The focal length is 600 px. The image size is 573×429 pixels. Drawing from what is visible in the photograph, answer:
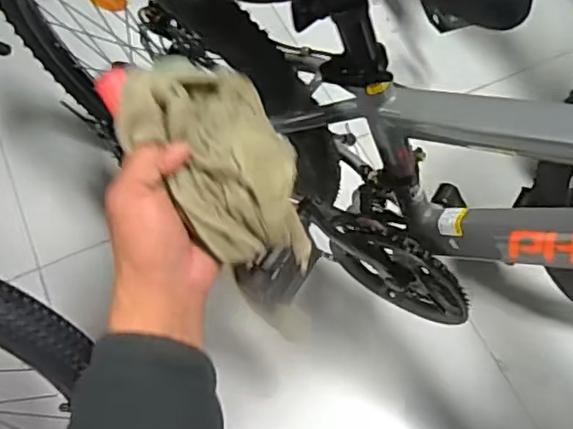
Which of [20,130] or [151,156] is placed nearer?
[151,156]

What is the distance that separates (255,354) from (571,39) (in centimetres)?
88.6

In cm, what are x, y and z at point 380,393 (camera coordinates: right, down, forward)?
(14.5, 27.6, 92.6)

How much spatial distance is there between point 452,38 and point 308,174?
0.642 meters

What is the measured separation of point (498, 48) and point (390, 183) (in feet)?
2.325

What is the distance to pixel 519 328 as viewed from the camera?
3.184 feet

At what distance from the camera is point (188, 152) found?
0.406m

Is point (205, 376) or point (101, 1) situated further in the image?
point (101, 1)

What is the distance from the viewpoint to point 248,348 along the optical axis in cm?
89.4

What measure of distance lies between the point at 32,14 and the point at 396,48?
645 mm

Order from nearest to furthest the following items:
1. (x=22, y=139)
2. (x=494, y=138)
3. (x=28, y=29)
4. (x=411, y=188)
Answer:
(x=494, y=138) < (x=411, y=188) < (x=28, y=29) < (x=22, y=139)

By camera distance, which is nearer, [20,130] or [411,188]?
[411,188]

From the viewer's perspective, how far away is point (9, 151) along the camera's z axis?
3.474 ft

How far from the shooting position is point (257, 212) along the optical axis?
424mm

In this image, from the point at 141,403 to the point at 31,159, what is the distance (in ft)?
2.727

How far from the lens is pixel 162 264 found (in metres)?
0.394

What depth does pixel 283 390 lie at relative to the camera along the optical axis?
2.956ft

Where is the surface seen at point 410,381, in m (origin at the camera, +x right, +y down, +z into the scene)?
(0.190, 0.257, 0.922)

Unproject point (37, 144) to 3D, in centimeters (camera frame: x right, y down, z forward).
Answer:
(-43.9, -12.4, 107.6)

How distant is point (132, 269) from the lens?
392 mm

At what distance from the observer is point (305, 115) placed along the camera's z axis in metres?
0.586

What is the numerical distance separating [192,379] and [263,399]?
535 millimetres

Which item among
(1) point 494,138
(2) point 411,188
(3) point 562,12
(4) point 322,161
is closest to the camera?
(1) point 494,138
